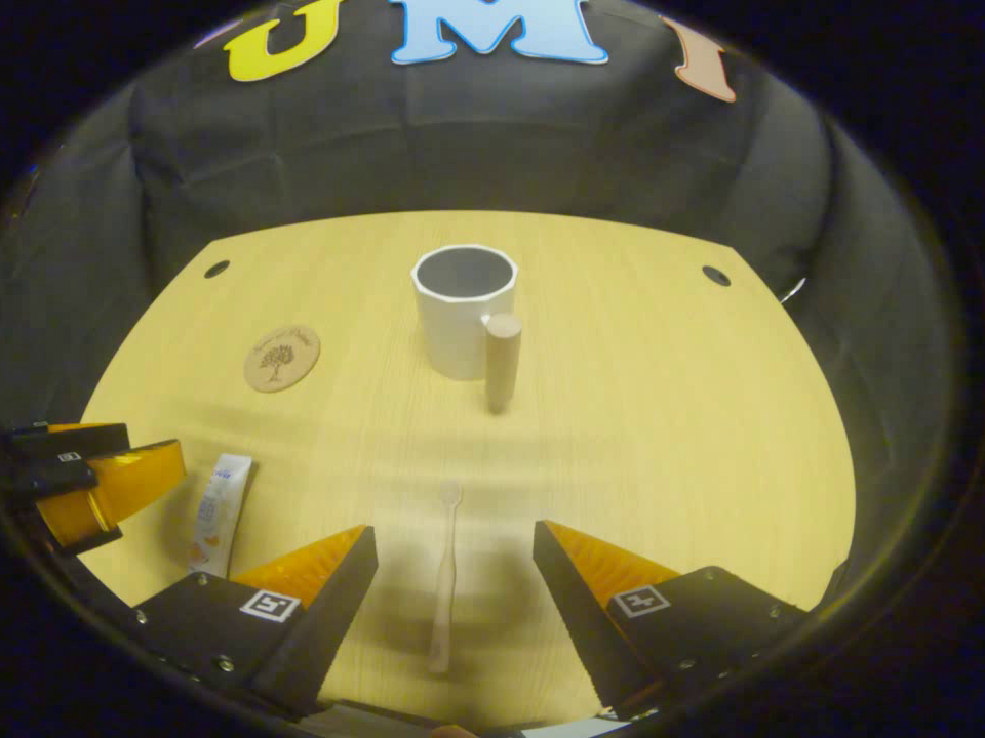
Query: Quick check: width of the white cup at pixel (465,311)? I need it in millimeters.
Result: ~67 mm.
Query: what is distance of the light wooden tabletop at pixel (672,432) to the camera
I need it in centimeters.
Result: ~24.8 cm.
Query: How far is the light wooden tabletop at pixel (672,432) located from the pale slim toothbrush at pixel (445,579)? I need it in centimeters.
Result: ~23.4 cm.
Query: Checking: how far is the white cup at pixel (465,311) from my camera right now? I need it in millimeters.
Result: ~224 mm.
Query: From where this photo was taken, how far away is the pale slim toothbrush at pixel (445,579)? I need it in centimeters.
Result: ~18.7 cm.
